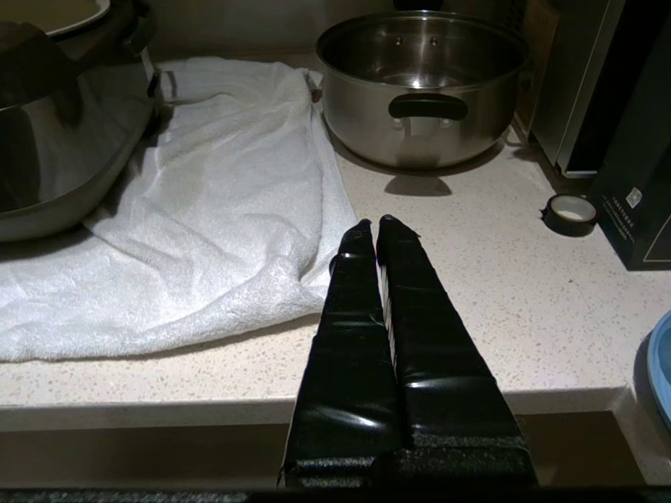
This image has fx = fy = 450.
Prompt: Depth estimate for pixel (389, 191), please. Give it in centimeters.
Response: 51.8

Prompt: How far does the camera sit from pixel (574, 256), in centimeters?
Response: 44.3

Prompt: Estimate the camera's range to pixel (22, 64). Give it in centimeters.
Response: 35.3

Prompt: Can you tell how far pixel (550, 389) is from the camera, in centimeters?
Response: 34.4

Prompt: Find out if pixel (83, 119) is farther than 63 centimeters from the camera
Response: no

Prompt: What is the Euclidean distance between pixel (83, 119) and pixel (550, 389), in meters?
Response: 0.464

